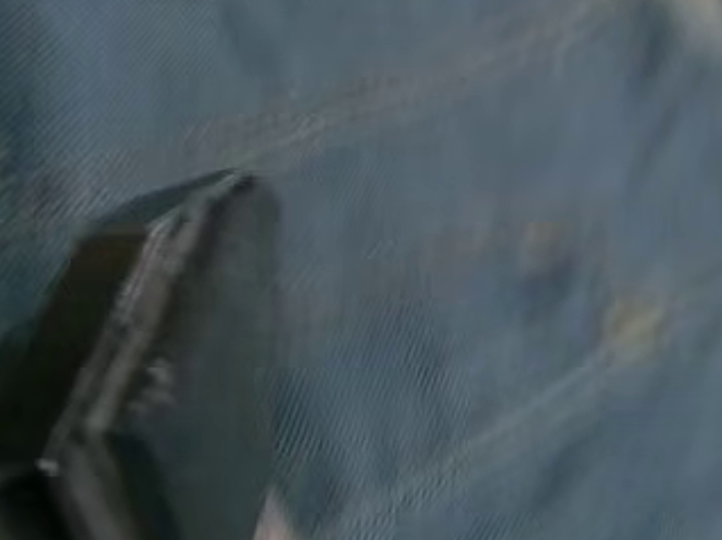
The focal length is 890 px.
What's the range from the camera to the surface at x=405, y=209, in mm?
It's about 200 mm away.

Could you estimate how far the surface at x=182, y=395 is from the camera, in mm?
Depth: 70 mm.

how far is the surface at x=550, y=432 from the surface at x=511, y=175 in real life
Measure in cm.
6.8 cm or so.

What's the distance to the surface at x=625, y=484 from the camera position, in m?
Roughly 0.202 m.

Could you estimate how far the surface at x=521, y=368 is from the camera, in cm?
I'd say 19.7 cm.

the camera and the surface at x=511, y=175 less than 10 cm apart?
Nope.

